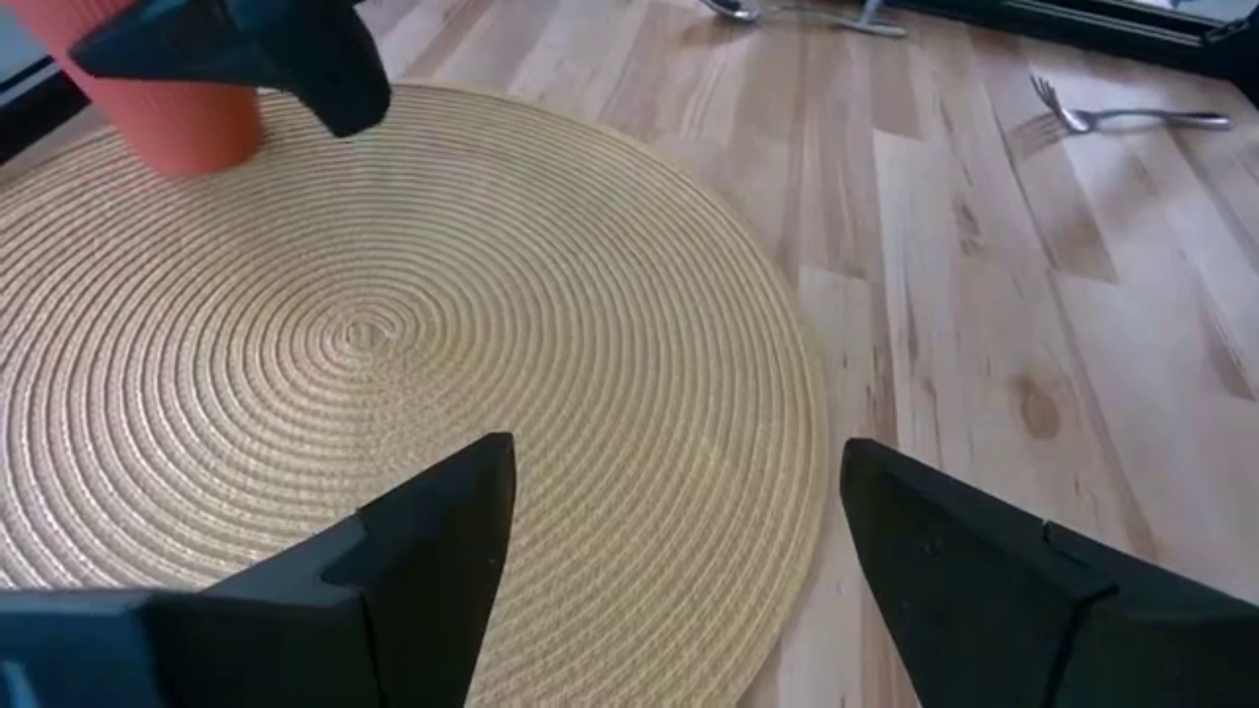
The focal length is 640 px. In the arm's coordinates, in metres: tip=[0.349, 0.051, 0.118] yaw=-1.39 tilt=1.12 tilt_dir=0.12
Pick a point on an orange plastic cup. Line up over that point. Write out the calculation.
Orange plastic cup: at (189, 124)
Where the gripper would land: (621, 682)
Offset right in the picture ≈ -0.205 m
Offset up in the picture ≈ 0.208 m
Picture right, in the arm's axes = (cos(yaw), sin(yaw)) = (cos(-1.39), sin(-1.39)) = (0.180, -0.984)
Picture up, in the arm's axes = (-sin(yaw), cos(yaw)) = (0.984, 0.180)
Move = offset right × picture right + offset up × picture up = -0.205 × (0.180, -0.984) + 0.208 × (0.984, 0.180) = (0.168, 0.239) m
Goal = tip + move = (0.349, 0.051) + (0.168, 0.239) = (0.517, 0.290) m
Distance to move = √(0.168² + 0.239²) = 0.292 m
Already lined up (within 0.02 m)? 0.292 ≥ 0.02, so no
